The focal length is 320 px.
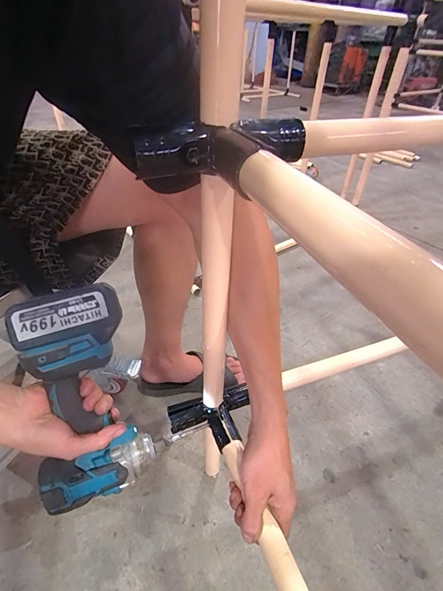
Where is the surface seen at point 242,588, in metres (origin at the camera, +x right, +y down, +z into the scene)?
(0.031, 0.432, 0.469)

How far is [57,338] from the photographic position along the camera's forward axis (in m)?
0.33

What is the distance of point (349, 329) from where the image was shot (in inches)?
35.21

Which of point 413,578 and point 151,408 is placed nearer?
point 413,578

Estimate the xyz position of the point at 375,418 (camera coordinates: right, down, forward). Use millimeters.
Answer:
(333, 266, 688)

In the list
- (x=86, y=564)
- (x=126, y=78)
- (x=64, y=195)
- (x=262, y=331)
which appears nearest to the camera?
(x=126, y=78)

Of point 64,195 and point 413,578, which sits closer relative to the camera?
point 64,195

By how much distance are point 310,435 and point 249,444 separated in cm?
35.4

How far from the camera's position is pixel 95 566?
481 millimetres

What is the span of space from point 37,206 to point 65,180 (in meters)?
0.05

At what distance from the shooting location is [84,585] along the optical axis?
46.4 cm

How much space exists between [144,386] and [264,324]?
18.75 inches

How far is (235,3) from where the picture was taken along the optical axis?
18.5 centimetres

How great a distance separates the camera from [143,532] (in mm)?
517

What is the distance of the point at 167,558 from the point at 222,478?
14.5cm

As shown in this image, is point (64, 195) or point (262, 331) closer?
point (262, 331)

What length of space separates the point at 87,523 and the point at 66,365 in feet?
1.15

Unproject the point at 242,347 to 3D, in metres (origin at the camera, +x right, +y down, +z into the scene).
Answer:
(0.023, 0.057, 0.348)

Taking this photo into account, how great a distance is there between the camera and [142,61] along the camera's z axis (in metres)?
0.20

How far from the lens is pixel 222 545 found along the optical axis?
1.663 ft

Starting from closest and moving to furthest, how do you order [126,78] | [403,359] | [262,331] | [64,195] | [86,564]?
[126,78] < [262,331] < [64,195] < [86,564] < [403,359]

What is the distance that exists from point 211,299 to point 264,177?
17.0 cm

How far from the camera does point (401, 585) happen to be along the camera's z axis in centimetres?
48.1
